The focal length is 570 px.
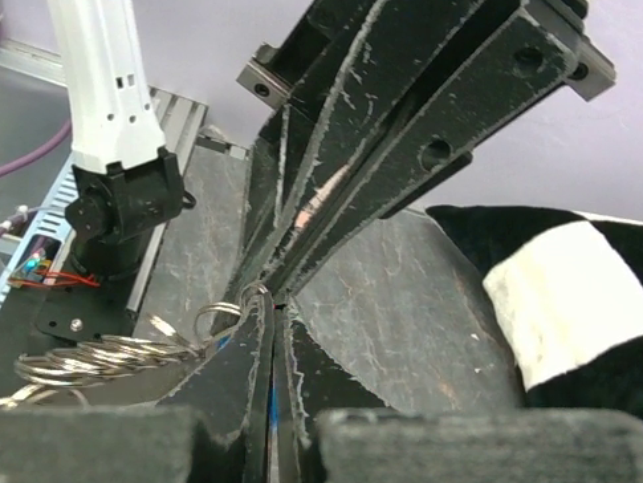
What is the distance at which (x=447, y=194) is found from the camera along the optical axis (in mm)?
882

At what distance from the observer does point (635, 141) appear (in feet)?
2.62

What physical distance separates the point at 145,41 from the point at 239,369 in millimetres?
728

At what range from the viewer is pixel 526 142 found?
81.0 centimetres

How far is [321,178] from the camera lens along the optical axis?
0.16 metres

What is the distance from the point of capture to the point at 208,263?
614 mm

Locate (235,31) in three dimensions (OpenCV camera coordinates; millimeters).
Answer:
(-109, -264, 713)

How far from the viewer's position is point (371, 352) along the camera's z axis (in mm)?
619

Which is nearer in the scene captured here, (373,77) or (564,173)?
(373,77)

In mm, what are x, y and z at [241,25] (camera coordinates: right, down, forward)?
(-100, -269, 709)

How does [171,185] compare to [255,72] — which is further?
[171,185]

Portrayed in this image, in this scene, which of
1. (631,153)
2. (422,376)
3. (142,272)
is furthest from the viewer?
(631,153)

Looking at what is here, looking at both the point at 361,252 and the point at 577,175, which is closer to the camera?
the point at 361,252

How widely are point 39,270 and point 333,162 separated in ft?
1.50

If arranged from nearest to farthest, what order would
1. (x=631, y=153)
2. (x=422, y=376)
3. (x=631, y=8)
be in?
(x=422, y=376) → (x=631, y=8) → (x=631, y=153)

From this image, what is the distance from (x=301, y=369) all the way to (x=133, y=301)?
0.48 metres

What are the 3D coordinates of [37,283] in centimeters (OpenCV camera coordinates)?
(-26.3, 3.9, 51.1)

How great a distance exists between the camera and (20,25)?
2.317ft

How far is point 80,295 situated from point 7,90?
0.31 m

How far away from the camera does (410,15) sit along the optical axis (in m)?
0.14

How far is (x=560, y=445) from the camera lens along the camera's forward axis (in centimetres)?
3.3

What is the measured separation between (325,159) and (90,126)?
329mm

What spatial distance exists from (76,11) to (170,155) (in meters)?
0.13
